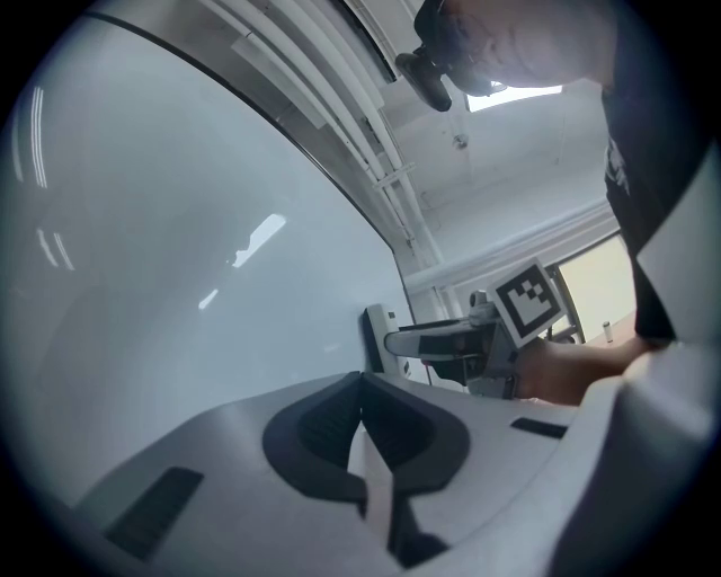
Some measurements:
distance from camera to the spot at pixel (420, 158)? 1.73 m
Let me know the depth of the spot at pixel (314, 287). 0.17 m
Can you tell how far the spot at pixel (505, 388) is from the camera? 0.13 m
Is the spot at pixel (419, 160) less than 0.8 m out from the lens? no
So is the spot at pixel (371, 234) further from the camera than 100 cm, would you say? no
